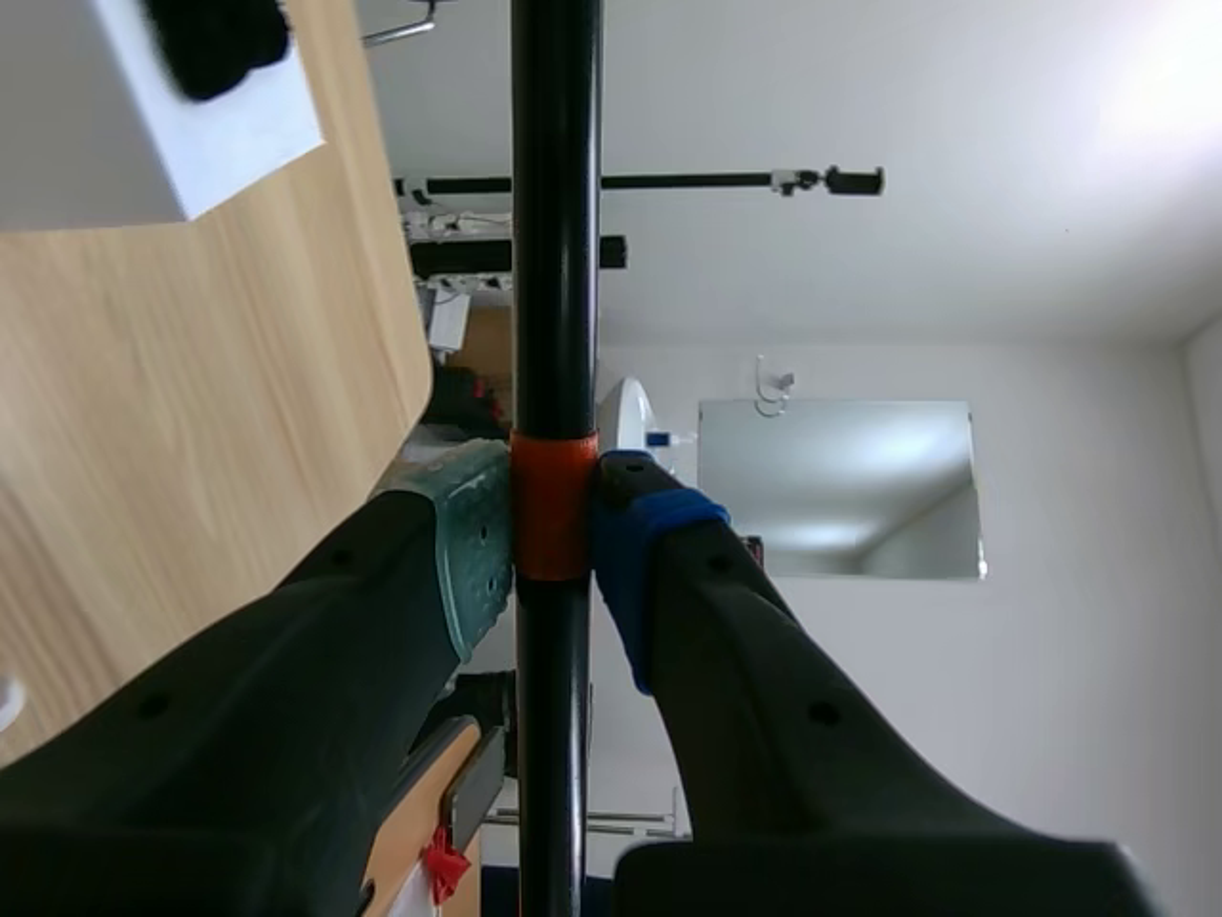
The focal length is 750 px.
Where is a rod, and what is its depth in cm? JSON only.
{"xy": [558, 287], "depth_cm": 10.3}
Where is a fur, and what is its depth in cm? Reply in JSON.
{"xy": [222, 37], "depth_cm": 25.6}
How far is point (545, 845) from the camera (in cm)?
12.6
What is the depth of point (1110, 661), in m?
2.270
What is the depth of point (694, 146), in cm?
173.6
